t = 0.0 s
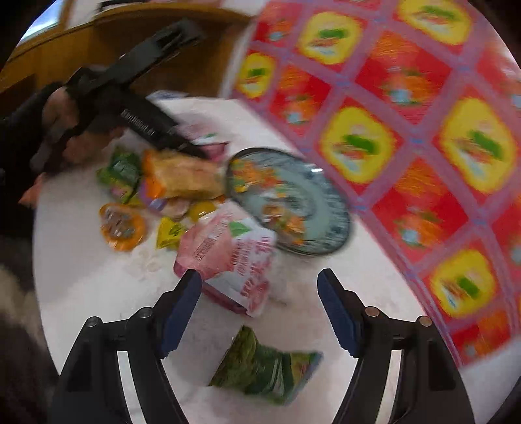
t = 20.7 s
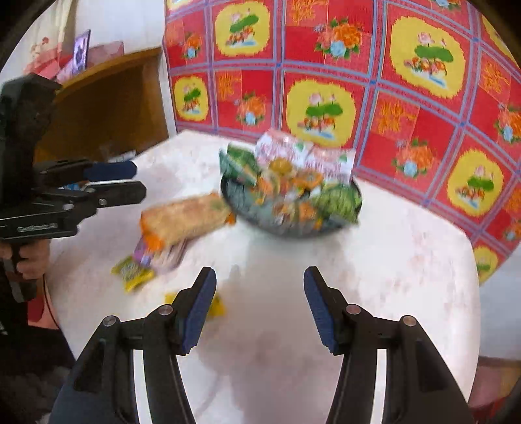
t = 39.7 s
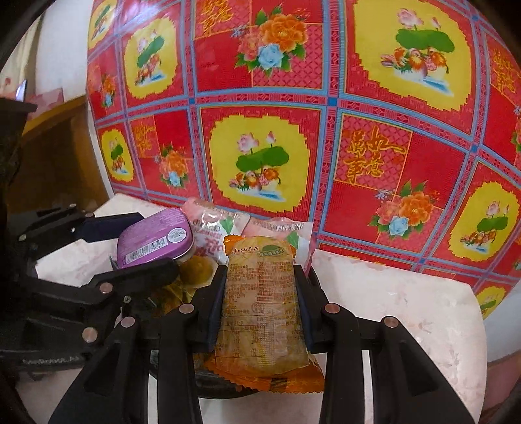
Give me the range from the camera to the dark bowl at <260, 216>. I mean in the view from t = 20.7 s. 20.6 cm.
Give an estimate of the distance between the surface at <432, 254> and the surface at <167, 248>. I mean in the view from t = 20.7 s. 29.9 cm.
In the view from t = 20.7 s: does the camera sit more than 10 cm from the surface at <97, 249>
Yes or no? Yes.
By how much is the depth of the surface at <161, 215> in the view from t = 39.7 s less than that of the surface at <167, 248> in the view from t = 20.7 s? 3.7 cm.
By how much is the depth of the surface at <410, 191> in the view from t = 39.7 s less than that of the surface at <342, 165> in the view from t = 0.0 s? 15.2 cm.
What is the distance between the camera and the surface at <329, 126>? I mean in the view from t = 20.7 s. 27.8 cm.
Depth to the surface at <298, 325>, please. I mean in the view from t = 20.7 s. 14.0 cm.
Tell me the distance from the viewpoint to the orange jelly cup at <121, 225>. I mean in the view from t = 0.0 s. 13.5 cm.
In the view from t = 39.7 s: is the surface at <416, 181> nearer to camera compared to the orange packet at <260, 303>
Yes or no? No.
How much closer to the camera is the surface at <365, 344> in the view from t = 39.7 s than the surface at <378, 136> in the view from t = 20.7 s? 18.1 cm.
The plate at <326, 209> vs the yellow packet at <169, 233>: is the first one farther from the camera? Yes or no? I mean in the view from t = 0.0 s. Yes.
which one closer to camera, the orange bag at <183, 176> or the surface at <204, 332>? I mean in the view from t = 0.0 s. The surface at <204, 332>.
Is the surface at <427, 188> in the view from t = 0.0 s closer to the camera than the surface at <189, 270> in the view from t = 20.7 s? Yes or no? No.
